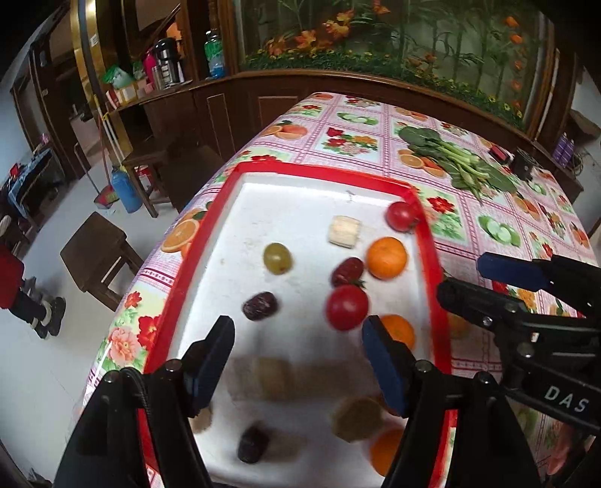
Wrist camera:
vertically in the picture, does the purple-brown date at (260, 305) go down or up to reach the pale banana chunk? Up.
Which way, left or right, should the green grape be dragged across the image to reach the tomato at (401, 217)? Right.
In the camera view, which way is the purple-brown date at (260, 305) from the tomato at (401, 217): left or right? Left.
